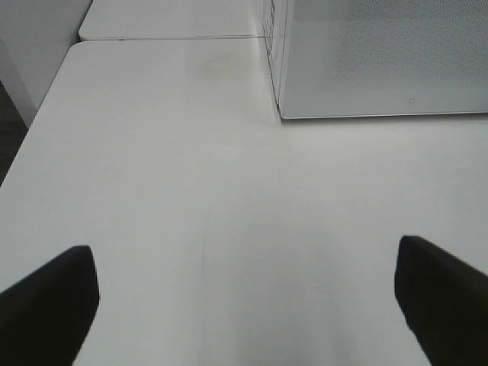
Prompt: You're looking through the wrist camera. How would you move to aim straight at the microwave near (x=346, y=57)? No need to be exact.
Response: Centering the claw on the microwave means moving it 132 mm right and 33 mm up.

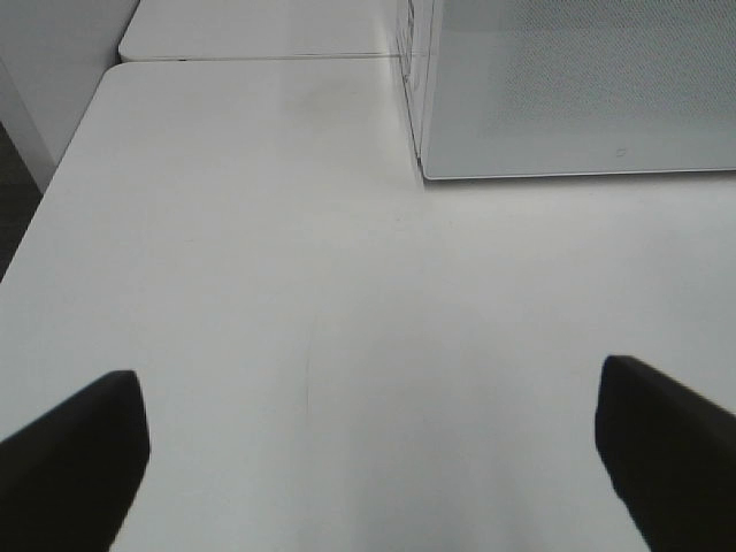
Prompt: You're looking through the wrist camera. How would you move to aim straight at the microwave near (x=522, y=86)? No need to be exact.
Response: Centering the claw on the microwave means moving it 132 mm right and 33 mm up.

